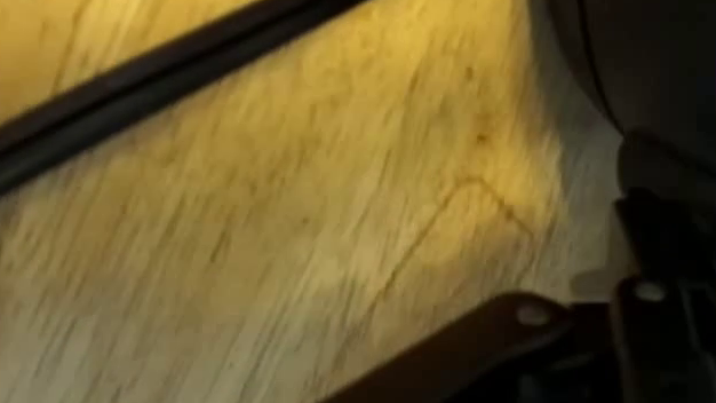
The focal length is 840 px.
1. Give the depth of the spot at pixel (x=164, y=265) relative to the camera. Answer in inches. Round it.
Close to 6 in.
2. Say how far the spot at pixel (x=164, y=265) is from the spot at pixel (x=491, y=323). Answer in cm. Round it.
About 6 cm apart.
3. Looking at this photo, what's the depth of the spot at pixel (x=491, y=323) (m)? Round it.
0.12 m from the camera.
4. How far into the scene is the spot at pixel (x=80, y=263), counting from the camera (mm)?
That's 138 mm.
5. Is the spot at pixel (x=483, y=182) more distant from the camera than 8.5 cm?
yes
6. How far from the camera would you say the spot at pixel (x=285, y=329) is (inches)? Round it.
Maybe 7 in.
